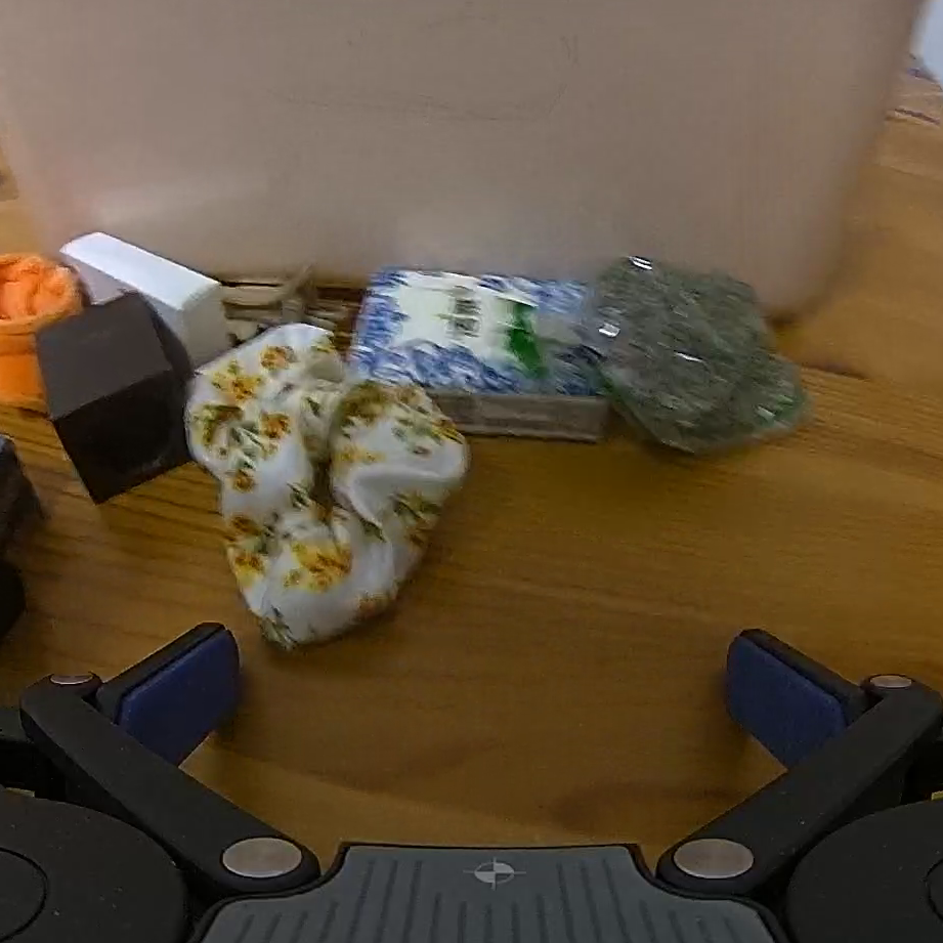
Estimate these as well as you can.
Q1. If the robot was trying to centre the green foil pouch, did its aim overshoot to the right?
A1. no

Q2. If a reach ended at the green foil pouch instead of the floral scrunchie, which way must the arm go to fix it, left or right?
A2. left

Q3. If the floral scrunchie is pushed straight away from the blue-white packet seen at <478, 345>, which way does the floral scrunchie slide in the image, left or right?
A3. left

